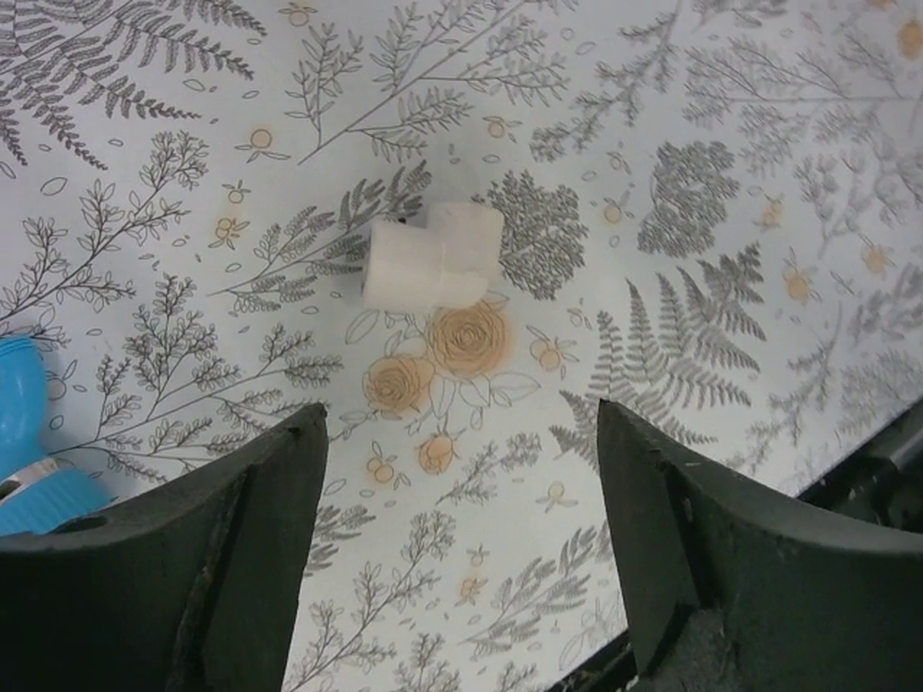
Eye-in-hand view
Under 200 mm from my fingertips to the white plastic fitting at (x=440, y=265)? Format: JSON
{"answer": true}

